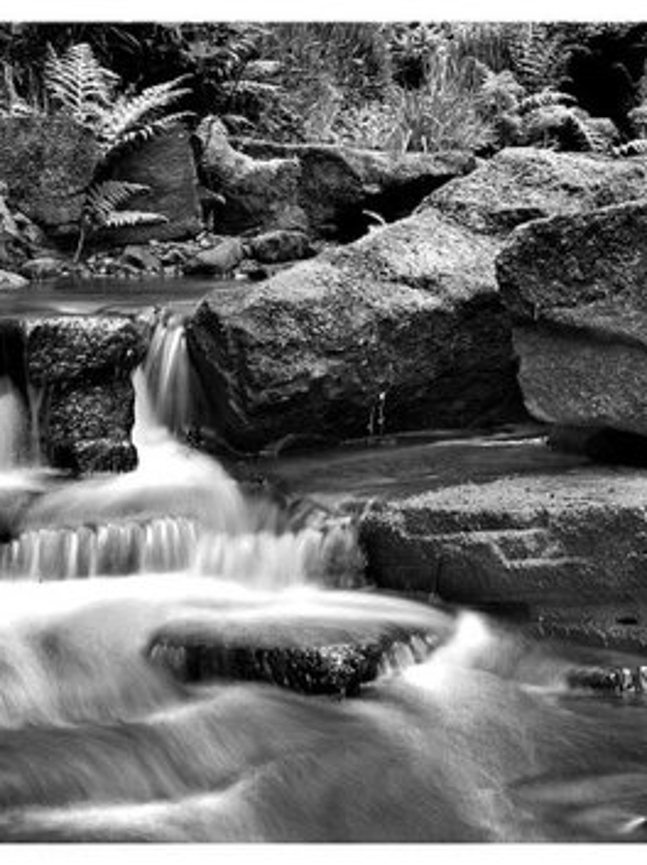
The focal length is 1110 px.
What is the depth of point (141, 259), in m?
10.68
